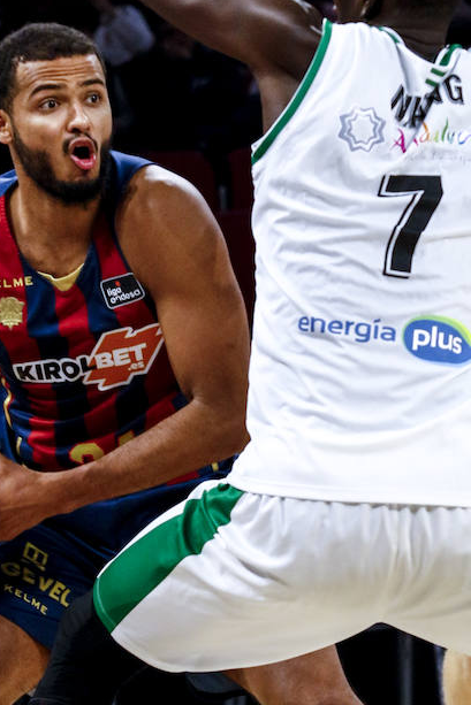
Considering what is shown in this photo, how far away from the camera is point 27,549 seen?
7.48m

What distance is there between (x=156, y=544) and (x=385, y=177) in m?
0.65

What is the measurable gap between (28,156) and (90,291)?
276mm

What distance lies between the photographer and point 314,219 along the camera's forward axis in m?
6.17

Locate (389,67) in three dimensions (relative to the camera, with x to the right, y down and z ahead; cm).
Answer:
(23, -42, 619)

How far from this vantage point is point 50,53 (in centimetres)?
765

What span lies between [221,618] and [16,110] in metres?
1.79

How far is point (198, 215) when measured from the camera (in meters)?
7.60

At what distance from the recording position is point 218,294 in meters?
7.51

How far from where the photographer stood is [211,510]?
623 cm

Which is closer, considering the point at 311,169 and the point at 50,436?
the point at 311,169

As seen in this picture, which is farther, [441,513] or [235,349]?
[235,349]

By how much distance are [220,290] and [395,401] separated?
1.45m

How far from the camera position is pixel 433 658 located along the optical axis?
53.1 ft

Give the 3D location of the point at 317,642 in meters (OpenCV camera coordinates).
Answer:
(0.12, 0.43, 6.34)

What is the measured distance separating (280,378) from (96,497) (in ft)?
3.62

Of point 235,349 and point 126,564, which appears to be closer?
point 126,564

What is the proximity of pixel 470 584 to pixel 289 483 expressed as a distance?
308 mm

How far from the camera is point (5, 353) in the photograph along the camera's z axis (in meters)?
7.76

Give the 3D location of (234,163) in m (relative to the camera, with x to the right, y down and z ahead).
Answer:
(-0.01, -0.89, 19.92)

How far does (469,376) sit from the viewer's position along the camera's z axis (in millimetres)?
6223
